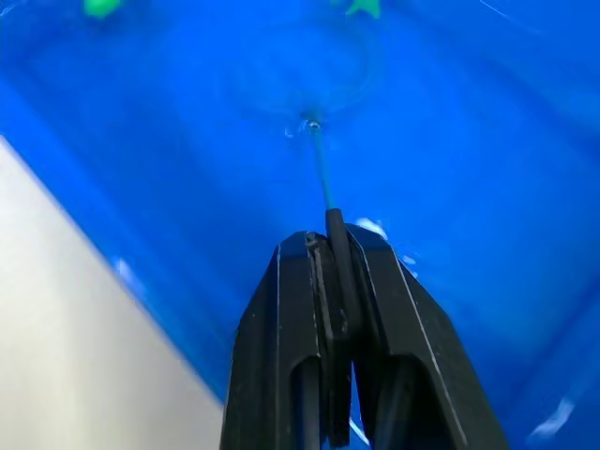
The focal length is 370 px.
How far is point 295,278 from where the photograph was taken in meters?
0.07

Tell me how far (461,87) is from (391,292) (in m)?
0.14

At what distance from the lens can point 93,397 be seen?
144 millimetres

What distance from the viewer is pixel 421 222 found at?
0.470 feet

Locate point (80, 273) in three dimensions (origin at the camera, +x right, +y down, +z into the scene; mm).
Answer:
(-94, 22, 156)

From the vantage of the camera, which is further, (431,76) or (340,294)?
(431,76)

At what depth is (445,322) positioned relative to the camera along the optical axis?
6.1cm

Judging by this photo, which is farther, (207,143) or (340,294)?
(207,143)

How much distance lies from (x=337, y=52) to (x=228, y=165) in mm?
74

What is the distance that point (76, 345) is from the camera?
0.15 m

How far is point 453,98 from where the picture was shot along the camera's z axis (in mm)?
161

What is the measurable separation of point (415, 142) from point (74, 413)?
0.18m

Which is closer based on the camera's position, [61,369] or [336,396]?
[336,396]

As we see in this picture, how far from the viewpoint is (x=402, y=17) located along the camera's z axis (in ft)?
0.57

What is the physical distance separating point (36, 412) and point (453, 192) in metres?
0.19

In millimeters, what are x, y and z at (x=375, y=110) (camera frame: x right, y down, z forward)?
(33, -49, 161)

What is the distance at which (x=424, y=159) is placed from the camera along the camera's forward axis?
15.2 centimetres

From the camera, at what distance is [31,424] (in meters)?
0.14

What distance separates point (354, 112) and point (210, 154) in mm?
65

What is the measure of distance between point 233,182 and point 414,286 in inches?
3.97

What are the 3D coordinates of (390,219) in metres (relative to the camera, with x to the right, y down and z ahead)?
(0.035, -0.001, 0.142)
